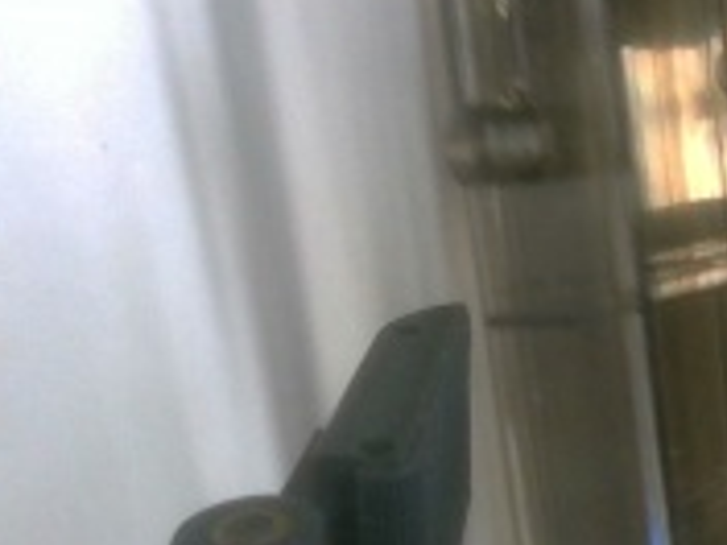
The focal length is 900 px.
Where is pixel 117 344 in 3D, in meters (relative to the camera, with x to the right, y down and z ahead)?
(-0.035, 0.011, 0.143)

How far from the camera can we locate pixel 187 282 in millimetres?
149

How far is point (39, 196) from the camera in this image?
0.455 ft

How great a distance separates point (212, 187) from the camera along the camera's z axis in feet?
0.496

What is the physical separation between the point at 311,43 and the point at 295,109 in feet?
0.040

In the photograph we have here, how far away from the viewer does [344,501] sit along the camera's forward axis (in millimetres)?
73

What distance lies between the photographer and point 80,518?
0.457 ft

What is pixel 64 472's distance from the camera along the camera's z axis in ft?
0.454

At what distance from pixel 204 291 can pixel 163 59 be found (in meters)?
0.036

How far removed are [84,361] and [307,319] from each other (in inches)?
1.42

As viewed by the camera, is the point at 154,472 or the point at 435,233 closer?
the point at 154,472

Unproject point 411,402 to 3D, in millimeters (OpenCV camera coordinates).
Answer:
(5, 12, 82)

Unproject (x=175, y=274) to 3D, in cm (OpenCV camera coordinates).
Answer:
(-2.8, 0.1, 14.8)

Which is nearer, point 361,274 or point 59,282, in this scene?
point 59,282

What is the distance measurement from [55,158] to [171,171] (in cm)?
1.6

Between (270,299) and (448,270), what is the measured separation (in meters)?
0.037

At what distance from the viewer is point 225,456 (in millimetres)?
150

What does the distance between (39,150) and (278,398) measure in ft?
0.170

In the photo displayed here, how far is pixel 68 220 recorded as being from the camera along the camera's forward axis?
0.140m

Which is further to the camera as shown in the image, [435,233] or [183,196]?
[435,233]

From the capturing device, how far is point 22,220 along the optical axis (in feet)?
0.450
